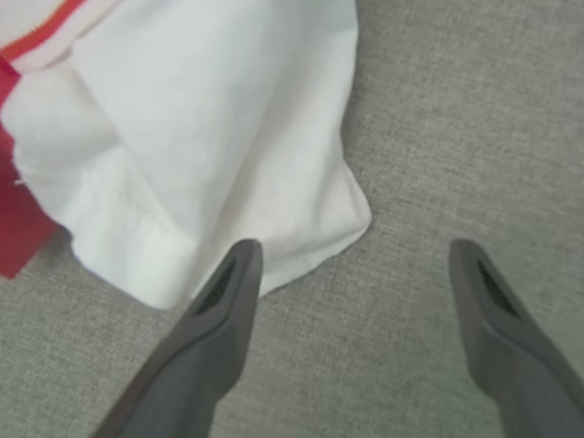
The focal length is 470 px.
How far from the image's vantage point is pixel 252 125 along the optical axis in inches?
4.08

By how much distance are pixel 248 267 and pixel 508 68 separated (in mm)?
96

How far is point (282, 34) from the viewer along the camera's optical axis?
100 mm

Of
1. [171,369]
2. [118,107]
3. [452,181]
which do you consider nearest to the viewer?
[171,369]

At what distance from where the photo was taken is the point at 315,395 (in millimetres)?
129

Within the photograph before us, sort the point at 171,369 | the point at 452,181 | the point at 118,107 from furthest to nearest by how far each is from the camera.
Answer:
the point at 452,181 → the point at 118,107 → the point at 171,369

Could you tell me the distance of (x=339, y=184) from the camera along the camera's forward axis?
4.77 inches

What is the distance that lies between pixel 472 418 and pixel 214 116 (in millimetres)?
101

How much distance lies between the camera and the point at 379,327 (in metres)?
0.13

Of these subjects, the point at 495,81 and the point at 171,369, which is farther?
the point at 495,81

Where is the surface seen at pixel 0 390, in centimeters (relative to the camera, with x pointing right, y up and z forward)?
(-8.7, -5.1, 14.8)

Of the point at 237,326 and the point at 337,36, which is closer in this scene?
the point at 237,326

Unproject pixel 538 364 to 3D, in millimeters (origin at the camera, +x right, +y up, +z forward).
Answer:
(39, -23, 70)

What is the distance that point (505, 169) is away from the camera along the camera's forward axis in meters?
0.13

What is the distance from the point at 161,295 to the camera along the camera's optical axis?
4.32 inches

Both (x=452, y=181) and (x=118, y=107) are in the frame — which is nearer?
(x=118, y=107)

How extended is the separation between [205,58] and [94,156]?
33 mm

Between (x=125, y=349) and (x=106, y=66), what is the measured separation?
0.08 meters

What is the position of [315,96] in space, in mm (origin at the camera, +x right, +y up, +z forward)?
(6, 30, 115)

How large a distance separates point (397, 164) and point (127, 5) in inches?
2.99

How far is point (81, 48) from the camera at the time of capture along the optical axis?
0.10 m

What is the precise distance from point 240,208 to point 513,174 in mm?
76

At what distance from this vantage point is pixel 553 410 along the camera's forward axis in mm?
64
